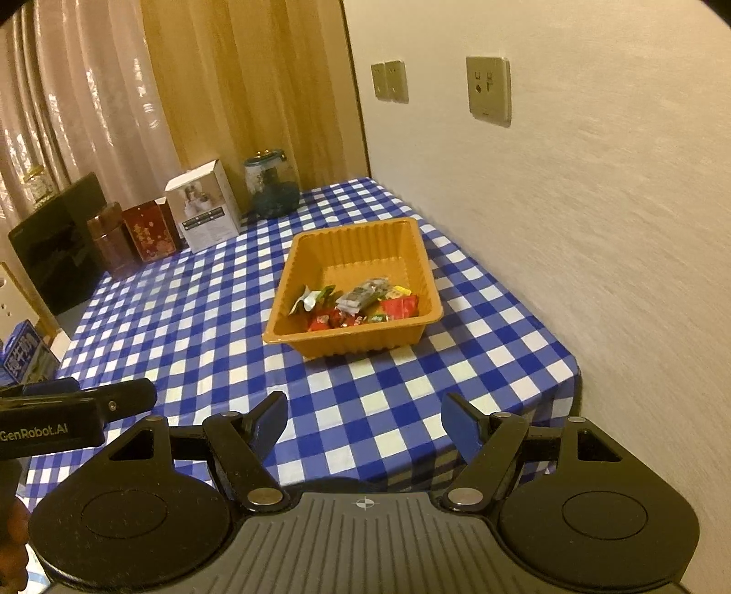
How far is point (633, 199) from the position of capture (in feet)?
0.74

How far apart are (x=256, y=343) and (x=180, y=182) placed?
487 mm

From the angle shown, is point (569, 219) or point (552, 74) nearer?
point (552, 74)

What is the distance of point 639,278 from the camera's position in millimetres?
247

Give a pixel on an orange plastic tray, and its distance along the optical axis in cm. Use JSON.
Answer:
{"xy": [411, 242], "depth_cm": 52.6}

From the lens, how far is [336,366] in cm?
43.3

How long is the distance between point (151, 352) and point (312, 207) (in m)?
0.53

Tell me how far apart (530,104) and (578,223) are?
0.15 metres

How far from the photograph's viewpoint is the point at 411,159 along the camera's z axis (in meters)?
0.66

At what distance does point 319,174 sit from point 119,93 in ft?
4.18

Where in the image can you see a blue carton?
(23, 361)

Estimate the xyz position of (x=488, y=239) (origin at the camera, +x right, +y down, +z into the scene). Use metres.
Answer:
(0.194, -0.119, 0.499)

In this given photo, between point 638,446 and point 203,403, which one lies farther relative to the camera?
point 203,403

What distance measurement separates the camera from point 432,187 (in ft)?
2.03

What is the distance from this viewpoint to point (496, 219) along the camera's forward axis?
45.7 cm

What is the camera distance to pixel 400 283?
1.776 ft

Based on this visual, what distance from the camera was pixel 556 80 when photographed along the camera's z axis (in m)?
0.24

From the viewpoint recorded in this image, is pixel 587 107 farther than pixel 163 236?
No

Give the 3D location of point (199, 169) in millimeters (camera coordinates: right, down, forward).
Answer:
(-396, -354, 705)
